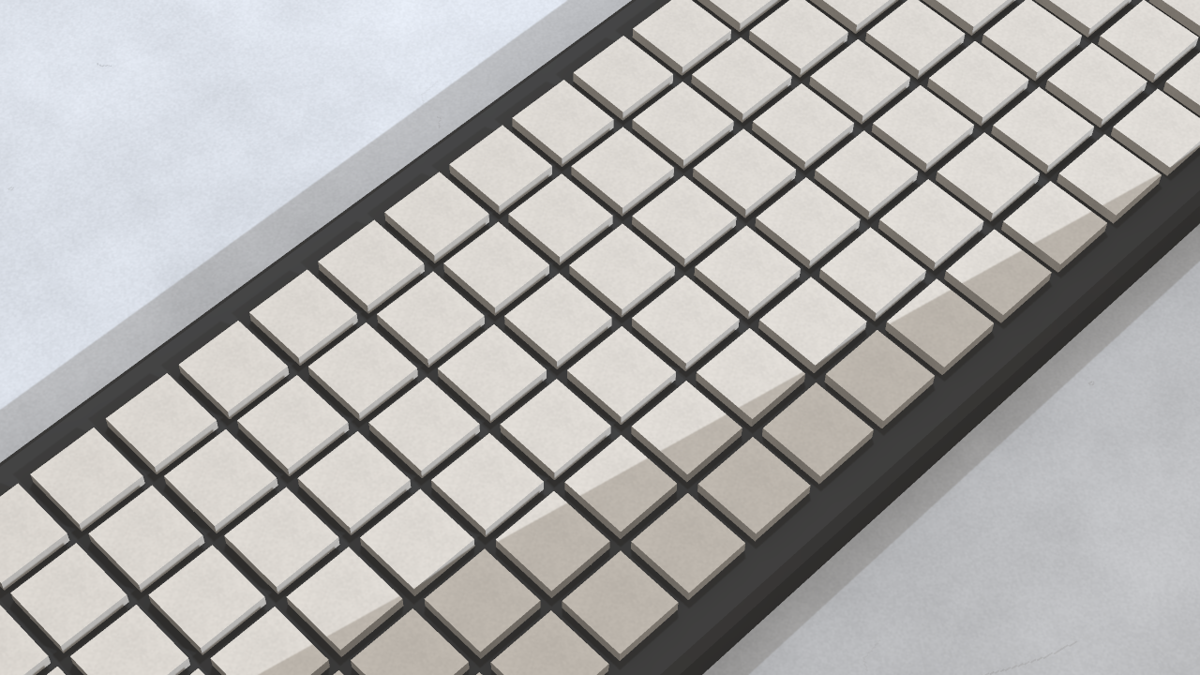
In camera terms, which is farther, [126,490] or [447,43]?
[447,43]

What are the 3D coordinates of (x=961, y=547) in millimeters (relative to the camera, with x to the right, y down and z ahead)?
(75, 43, 491)

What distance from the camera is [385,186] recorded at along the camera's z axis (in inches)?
20.66

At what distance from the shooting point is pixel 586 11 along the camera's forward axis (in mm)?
573

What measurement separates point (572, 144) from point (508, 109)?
19 millimetres

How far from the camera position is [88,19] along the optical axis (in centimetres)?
56.9

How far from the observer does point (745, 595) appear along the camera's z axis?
469 millimetres

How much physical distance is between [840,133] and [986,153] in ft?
0.107

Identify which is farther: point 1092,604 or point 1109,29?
point 1109,29

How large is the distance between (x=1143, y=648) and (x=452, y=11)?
8.75 inches

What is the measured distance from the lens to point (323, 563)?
0.472 metres

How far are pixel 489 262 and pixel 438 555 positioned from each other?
2.82 inches

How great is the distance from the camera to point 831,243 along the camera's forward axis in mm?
514

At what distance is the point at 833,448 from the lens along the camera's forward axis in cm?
48.5

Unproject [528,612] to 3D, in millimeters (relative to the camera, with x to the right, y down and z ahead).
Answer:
(-14, 54, 464)

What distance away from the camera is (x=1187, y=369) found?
1.695 feet

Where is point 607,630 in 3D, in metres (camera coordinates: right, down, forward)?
(0.001, 0.057, 0.461)

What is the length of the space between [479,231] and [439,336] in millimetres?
31

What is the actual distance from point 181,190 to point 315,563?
0.365 feet

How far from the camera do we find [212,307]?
0.508 m
